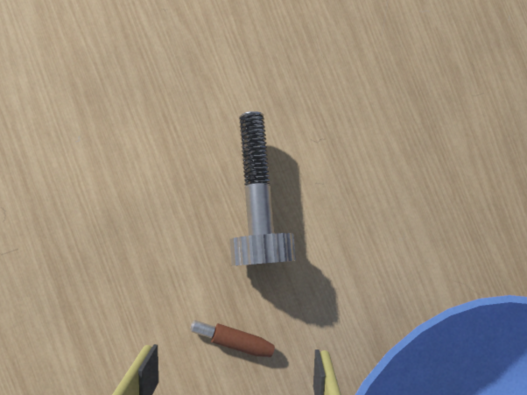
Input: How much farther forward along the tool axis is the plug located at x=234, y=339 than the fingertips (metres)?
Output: Approximately 0.045 metres.
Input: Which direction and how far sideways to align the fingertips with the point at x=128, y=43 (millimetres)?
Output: Left 57 millimetres.
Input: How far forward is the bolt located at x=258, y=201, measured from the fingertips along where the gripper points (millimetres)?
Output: Approximately 55 millimetres.
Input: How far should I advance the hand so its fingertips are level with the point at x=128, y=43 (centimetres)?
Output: Approximately 8.2 centimetres.
